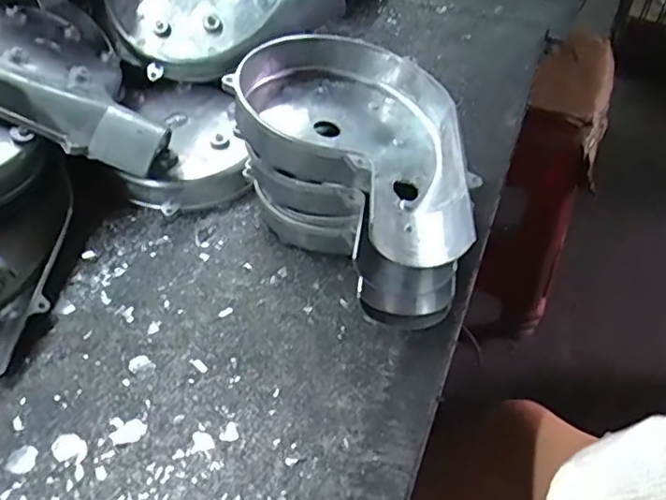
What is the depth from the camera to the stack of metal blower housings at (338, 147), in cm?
43.7
